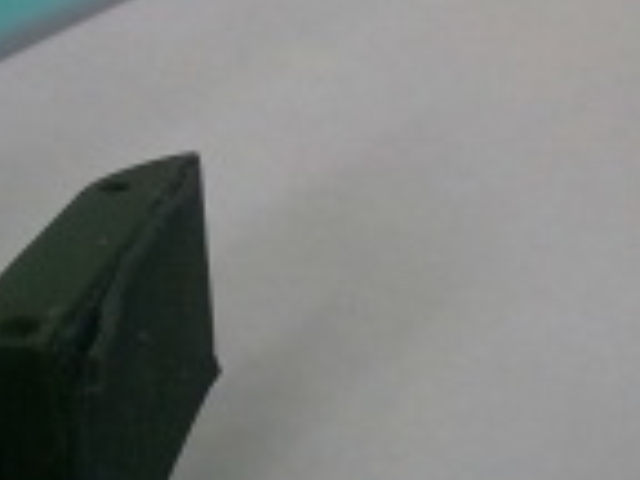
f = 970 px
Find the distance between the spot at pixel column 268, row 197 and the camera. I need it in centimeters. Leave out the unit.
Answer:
16.1
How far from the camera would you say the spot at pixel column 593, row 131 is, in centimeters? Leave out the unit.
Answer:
18.9
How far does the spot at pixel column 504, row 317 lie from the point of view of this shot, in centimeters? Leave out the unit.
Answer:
16.5
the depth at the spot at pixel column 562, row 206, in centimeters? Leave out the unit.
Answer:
17.8
